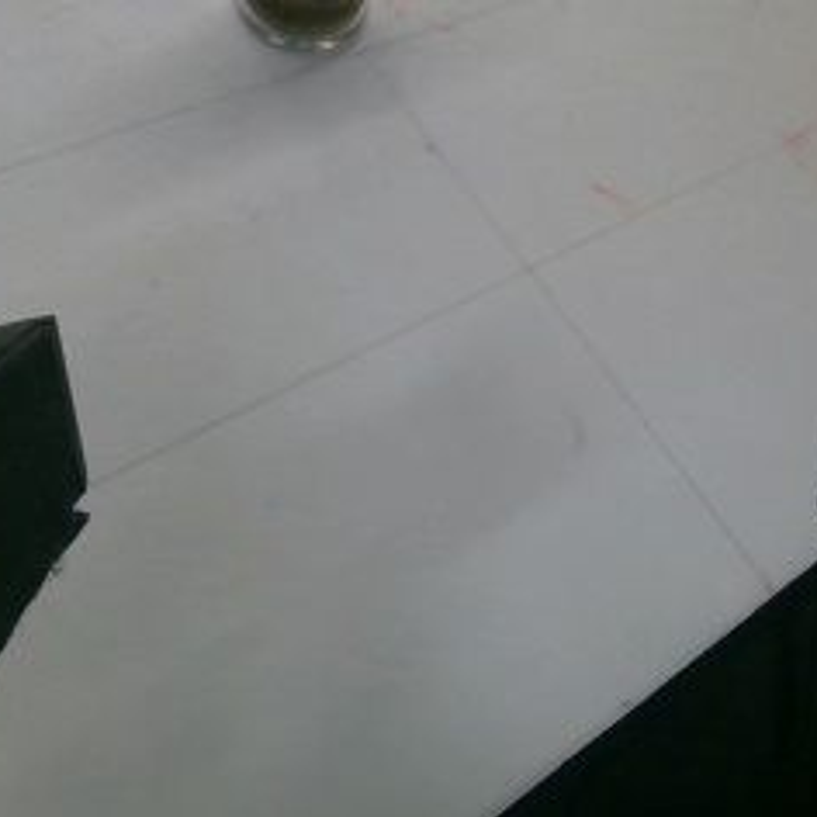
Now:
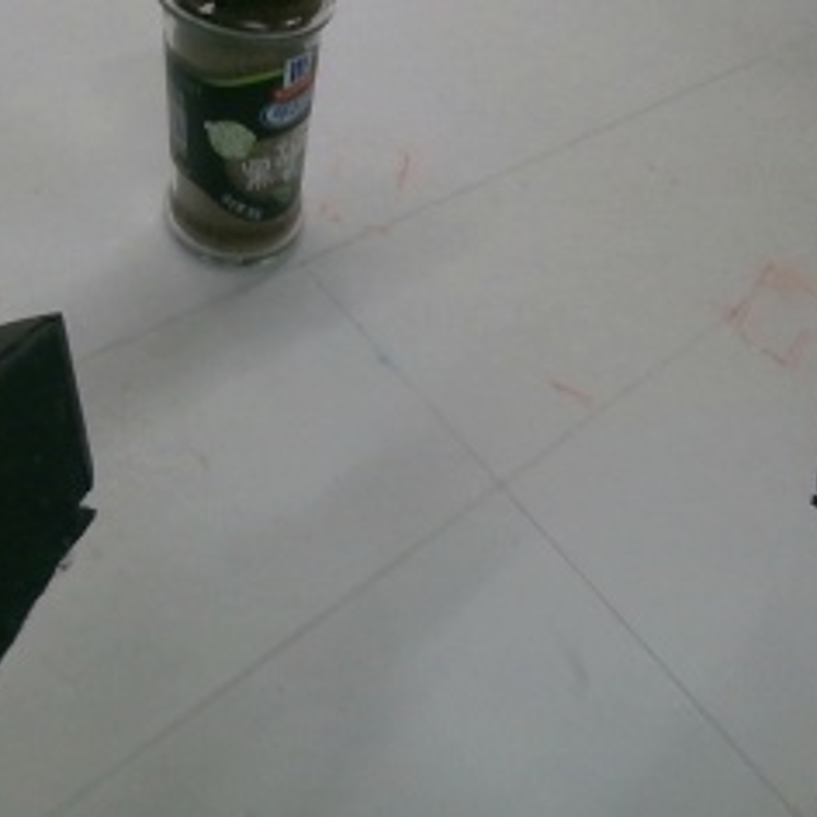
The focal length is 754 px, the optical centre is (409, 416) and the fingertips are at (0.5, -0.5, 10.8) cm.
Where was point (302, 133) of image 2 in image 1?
out of view
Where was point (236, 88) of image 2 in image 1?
out of view
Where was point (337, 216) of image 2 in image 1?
[401, 11]
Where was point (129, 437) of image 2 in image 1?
[193, 192]
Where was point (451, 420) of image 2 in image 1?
[490, 207]
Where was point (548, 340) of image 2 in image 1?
[597, 146]
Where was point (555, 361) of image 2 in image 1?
[601, 165]
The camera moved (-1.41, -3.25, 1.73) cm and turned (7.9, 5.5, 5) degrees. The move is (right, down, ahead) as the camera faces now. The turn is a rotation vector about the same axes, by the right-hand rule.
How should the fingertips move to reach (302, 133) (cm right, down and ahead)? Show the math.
In image 1: out of view, so can't triangulate
Depth by eye: about 20.0 cm
Right of the camera = (x - centre x) * depth / focal length = (302 - 409) * 20.0 / 754 = -2.8 cm
Down from the camera = (y - centre y) * depth / focal length = (133 - 416) * 20.0 / 754 = -7.5 cm
From the fingertips = (right, down, depth) - fingertips = (-2.8, -7.5, 20.0) - (0.5, -0.5, 10.8) = (-3.3, -7.0, 9.2) cm
Would the fingertips close on that exact spot? no
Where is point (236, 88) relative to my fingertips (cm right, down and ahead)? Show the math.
In image 1: out of view, so can't triangulate
Depth by eye: about 17.6 cm
Right of the camera = (x - centre x) * depth / focal length = (236 - 409) * 17.6 / 754 = -4.0 cm
Down from the camera = (y - centre y) * depth / focal length = (88 - 416) * 17.6 / 754 = -7.7 cm
From the fingertips = (right, down, depth) - fingertips = (-4.0, -7.7, 17.6) - (0.5, -0.5, 10.8) = (-4.5, -7.2, 6.8) cm
Would the fingertips close on that exact spot? no
